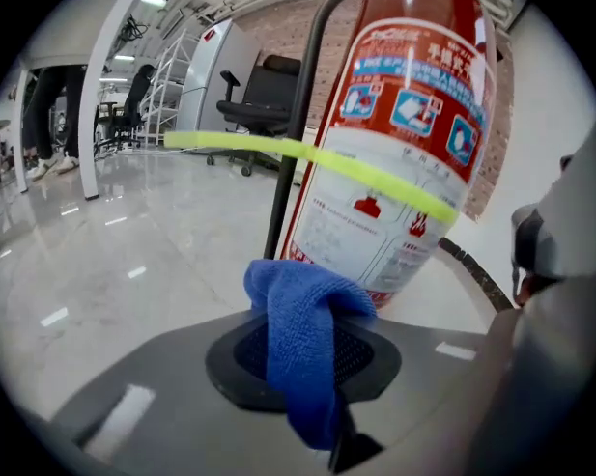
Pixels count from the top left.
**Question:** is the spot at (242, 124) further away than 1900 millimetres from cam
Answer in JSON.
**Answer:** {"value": false}

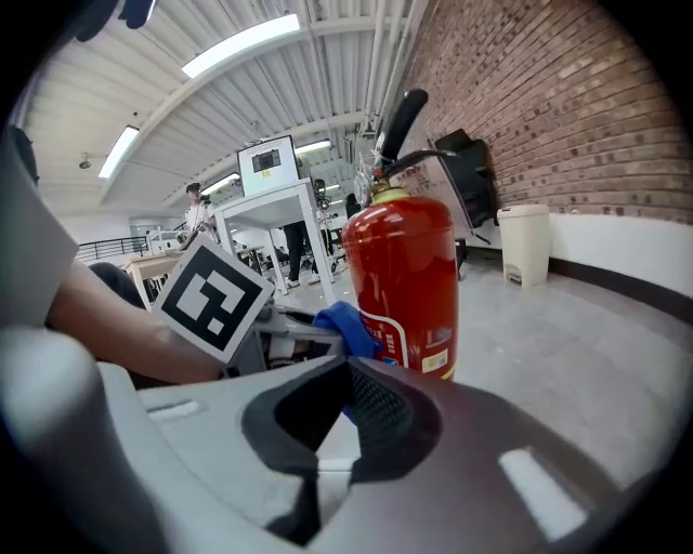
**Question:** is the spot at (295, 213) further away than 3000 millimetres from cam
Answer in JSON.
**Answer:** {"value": false}

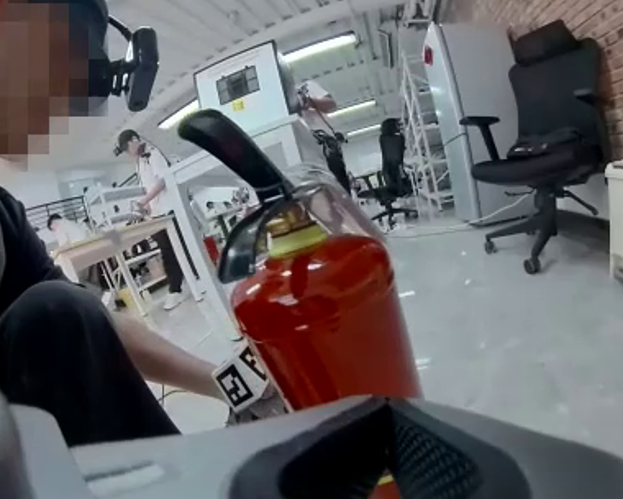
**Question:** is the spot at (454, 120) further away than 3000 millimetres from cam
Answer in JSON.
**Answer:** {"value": false}

